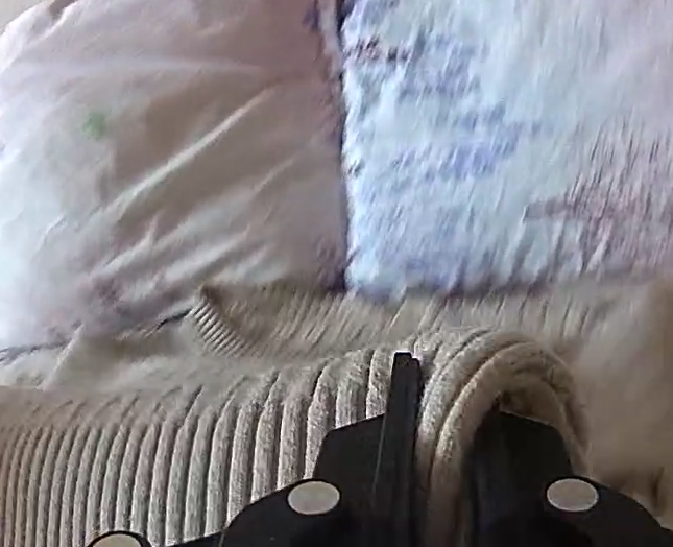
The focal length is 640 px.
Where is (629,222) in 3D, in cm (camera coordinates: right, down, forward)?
(17.5, -2.9, 35.7)

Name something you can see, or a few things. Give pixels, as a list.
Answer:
- sweater (152,441)

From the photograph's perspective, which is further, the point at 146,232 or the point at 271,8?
the point at 146,232

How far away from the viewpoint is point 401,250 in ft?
1.46

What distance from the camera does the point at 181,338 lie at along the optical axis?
20.68 inches

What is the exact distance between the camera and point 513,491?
0.266ft

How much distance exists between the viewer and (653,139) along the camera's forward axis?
0.34m

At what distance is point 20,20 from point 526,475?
621 mm

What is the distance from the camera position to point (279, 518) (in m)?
0.08

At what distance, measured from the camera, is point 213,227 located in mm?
507

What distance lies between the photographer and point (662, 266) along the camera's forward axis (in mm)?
362

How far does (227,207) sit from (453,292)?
0.619 ft

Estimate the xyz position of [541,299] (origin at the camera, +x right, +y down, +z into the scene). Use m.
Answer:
(0.130, 0.018, 0.399)

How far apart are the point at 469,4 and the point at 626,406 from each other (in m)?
0.28

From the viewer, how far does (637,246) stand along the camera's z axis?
1.186 ft

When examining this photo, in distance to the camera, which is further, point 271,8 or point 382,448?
point 271,8

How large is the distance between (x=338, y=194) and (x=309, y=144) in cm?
4.5

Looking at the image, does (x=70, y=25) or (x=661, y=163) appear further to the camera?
(x=70, y=25)
